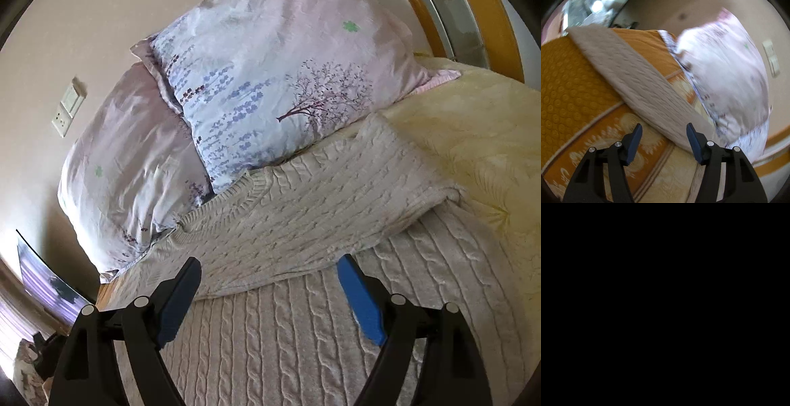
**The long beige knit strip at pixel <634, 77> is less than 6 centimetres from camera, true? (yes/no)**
no

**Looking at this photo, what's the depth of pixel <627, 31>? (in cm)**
about 16.8 centimetres

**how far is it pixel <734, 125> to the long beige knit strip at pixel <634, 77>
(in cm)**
about 42.0 centimetres

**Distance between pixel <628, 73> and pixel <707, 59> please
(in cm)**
about 24.2 centimetres

